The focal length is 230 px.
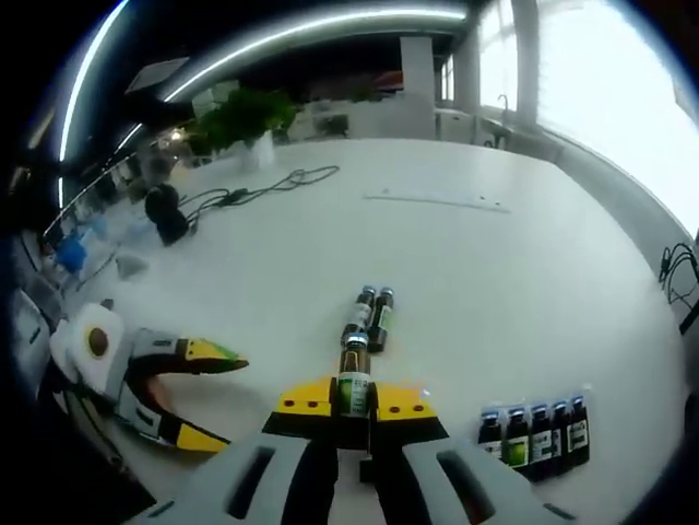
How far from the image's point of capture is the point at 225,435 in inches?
5.29

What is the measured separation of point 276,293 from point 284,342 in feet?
0.233

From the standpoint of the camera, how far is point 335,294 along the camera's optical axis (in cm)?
25.3

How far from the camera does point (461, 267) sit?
26.6cm

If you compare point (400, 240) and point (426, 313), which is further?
point (400, 240)

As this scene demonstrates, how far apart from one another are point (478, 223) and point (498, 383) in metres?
0.260

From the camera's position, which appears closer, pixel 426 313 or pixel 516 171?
pixel 426 313

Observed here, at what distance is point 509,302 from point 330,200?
13.96 inches

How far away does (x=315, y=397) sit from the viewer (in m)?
0.084

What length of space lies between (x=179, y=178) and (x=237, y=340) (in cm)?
138.3

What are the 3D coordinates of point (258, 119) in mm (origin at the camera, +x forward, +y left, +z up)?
(551, 313, 450)

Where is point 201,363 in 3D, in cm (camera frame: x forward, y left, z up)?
(13.4, 12.2, -7.4)

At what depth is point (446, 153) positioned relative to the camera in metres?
0.659

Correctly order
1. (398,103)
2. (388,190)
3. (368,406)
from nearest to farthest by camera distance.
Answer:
1. (368,406)
2. (388,190)
3. (398,103)

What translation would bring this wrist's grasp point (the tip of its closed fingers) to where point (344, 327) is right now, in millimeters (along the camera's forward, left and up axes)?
(93, 27, -5)

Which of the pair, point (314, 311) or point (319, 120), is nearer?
point (314, 311)

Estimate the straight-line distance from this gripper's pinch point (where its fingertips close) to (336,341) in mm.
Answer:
88

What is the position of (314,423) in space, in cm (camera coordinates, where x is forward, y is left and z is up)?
(6.8, 1.7, -5.7)

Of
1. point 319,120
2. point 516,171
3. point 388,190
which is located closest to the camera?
point 388,190

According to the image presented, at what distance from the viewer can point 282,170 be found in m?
0.648

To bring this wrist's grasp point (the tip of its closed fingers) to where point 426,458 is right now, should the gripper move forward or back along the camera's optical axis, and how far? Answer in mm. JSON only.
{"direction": "back", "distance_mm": 80}

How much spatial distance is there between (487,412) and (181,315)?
14.22 inches

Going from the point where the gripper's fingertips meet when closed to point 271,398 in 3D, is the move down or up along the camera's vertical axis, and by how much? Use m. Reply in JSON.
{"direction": "down", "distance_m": 0.060}

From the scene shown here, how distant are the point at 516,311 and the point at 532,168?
696mm

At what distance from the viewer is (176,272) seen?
1.029 feet

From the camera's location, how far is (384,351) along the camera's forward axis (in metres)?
0.196

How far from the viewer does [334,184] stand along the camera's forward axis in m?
0.495
